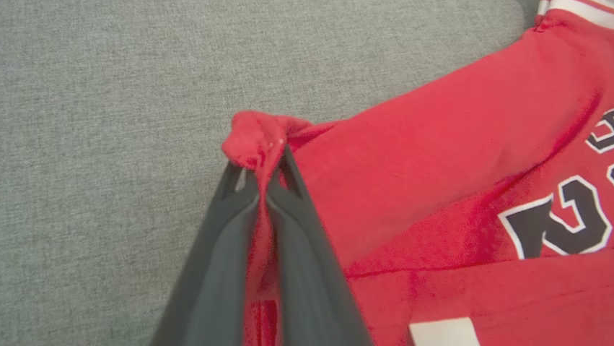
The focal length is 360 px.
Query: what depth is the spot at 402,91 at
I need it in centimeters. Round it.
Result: 21 cm
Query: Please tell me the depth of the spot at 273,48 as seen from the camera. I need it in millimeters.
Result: 194 mm
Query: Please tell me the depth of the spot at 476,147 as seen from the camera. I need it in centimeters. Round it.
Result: 18 cm
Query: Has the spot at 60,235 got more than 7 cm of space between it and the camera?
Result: Yep
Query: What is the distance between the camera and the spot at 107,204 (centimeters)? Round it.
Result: 15 cm
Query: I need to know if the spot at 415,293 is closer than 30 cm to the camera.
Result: Yep
